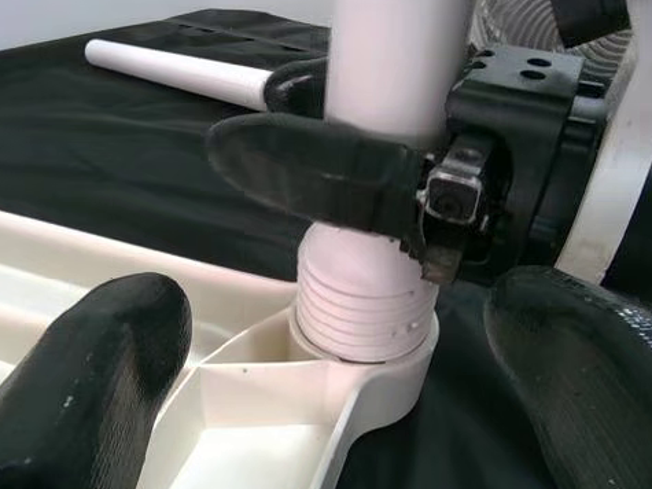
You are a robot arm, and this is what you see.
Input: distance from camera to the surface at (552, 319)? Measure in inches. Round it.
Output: ~3 in
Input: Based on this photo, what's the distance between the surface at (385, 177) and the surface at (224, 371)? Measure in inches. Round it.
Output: ~4 in
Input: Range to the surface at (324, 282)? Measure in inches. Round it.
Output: ~7 in
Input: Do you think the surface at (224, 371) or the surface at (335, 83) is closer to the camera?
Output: the surface at (335, 83)
